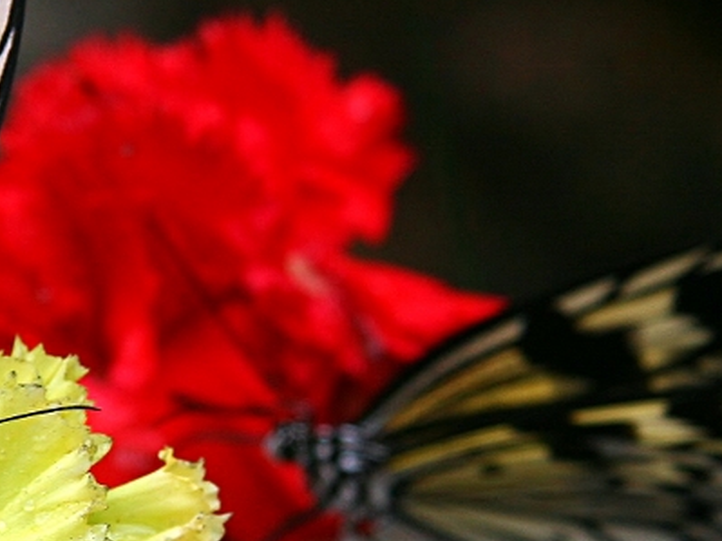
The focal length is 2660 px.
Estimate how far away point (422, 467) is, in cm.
32.7
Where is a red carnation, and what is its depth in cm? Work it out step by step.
Position in the image: (203, 252)
Edges: (87, 46), (337, 529)
Size in the image = √((337 − 87)² + (529 − 46)²) = 544 px
Physical size ≈ 6.5 cm
Depth = focal length × physical size ÷ size in the image = 2660 × 6.5 ÷ 544 = 31.8 cm
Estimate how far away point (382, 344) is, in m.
0.327
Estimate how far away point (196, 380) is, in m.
0.321
